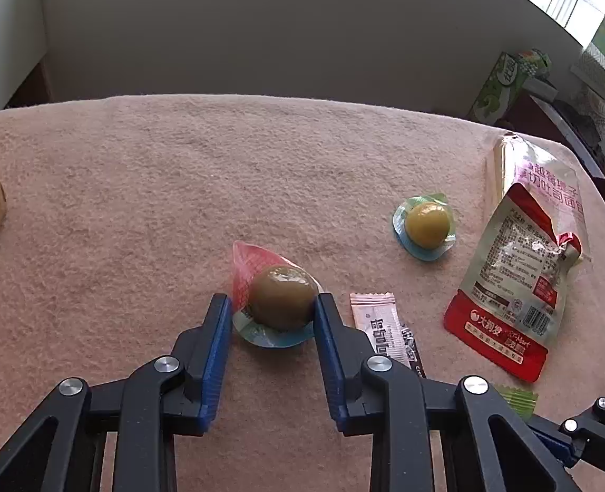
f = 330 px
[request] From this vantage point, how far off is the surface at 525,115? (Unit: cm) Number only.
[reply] 65.0
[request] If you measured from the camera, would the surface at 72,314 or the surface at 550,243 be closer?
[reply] surface at 72,314
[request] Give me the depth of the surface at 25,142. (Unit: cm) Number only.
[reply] 14.4
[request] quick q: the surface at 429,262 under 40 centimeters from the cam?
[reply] yes
